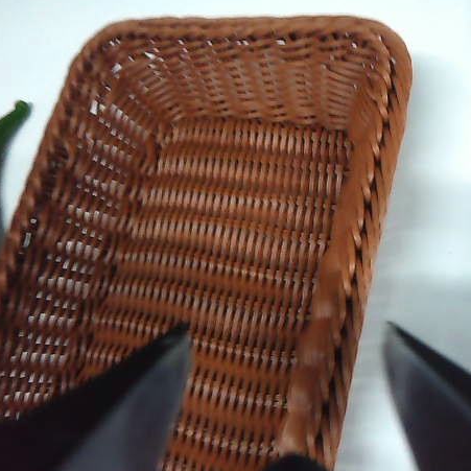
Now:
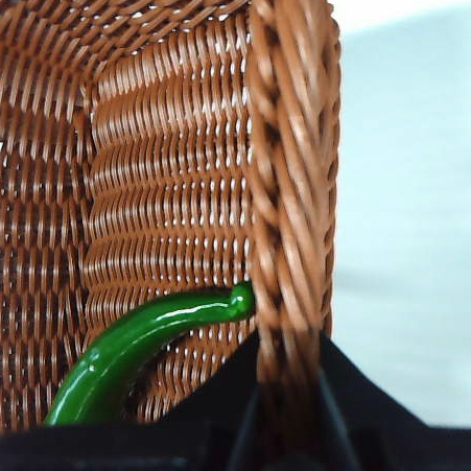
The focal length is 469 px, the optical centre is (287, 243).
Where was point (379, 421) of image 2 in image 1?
on the gripper
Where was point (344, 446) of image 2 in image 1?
on the gripper
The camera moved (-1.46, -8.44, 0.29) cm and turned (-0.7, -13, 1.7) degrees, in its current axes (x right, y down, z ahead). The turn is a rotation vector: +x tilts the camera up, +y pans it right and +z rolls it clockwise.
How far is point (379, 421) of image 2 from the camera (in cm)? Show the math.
Match in image 1: it moves with the camera, so can't triangulate
Estimated depth ≈ 8.1 cm
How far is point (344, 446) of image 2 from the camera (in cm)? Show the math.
Match in image 1: it moves with the camera, so can't triangulate
Estimated depth ≈ 7.9 cm
